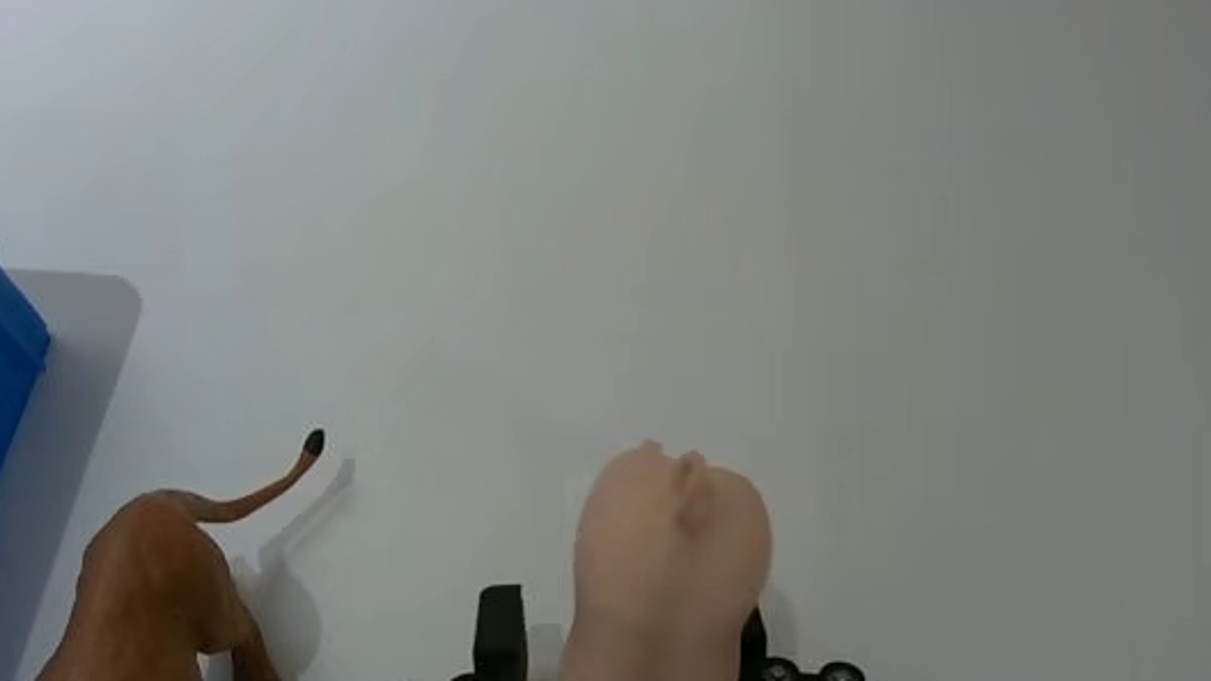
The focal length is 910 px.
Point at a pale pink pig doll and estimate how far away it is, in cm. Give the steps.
Location: (673, 546)
Edge pixels: (573, 619), (740, 638)
Apparent size = √((740 - 573)² + (638 - 619)²) = 168 px
Actual size ≈ 2.7 cm
Distance from the camera = focal length · actual size / apparent size = 910 · 2.7 / 168 = 14.6 cm
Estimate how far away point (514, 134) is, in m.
0.279
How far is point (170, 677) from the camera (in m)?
0.145
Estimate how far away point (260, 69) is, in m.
0.299
